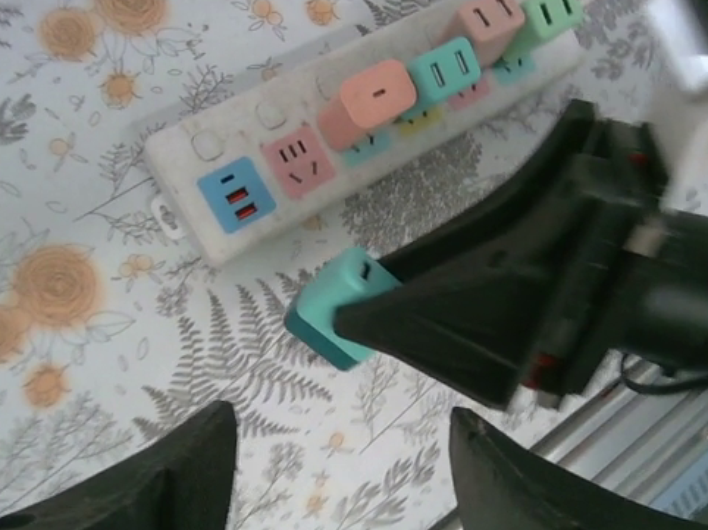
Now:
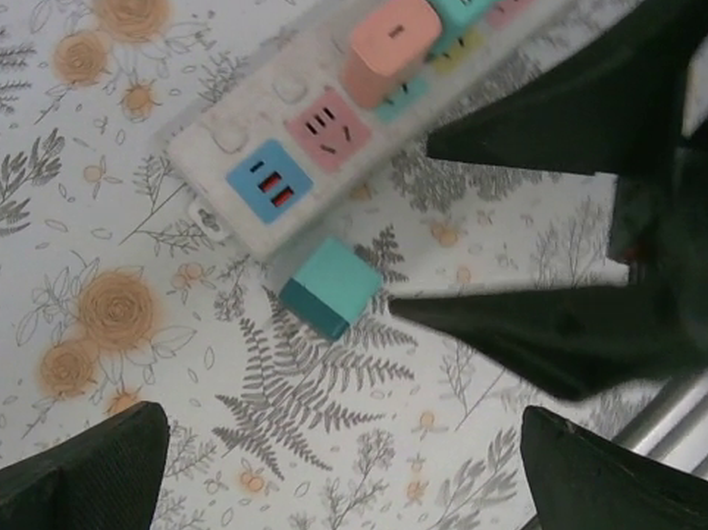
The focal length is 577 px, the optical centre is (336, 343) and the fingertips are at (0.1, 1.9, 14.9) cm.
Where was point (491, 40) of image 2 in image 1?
[448, 117]
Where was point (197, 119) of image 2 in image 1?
[177, 121]
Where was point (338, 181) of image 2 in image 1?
[299, 208]
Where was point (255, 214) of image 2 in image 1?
[218, 222]
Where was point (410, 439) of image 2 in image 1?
[318, 456]
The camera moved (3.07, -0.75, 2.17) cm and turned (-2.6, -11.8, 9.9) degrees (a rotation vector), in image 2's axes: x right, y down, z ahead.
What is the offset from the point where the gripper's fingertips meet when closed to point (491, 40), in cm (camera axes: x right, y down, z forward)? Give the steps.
In image 1: (448, 117)
Lens distortion: small
Corrected for the turn = (448, 117) rotated by (2.6, 11.8, -9.9) degrees = (534, 44)
Parallax in x = 534 - 491 = 43 px
Pixels from centre = 534 - 336 = 198 px
Depth = (focal length * move right - pixels from centre * move ahead) / parallax = (577 * 3.07 - 198 * 2.17) / 43 = (1771.39 - 429.66) / 43 = 1341.73 / 43 = 31.2 cm
Right of the camera ~ 8.4 cm
Down from the camera ~ -16.6 cm
Offset = (right, down, depth) - fingertips = (8.4, -16.6, 31.2) - (0.1, 1.9, 14.9) = (8.3, -18.5, 16.3) cm
Between the fingers? no
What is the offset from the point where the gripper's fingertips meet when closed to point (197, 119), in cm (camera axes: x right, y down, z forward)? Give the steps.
In image 1: (177, 121)
Lens distortion: small
Corrected for the turn = (177, 121) rotated by (2.6, 11.8, -9.9) degrees = (261, 120)
Parallax in x = 261 - 197 = 64 px
Pixels from centre = 261 - 336 = -75 px
Depth = (focal length * move right - pixels from centre * move ahead) / parallax = (577 * 3.07 - (-75) * 2.17) / 64 = (1771.39 - (-162.75)) / 64 = 1934.14 / 64 = 30.2 cm
Right of the camera = (x - centre x) * depth / focal length = (197 - 336) * 30.2 / 577 = -7.3 cm
Down from the camera = (y - centre y) * depth / focal length = (119 - 343) * 30.2 / 577 = -11.7 cm
Offset = (right, down, depth) - fingertips = (-7.3, -11.7, 30.2) - (0.1, 1.9, 14.9) = (-7.4, -13.6, 15.3) cm
Between the fingers? no
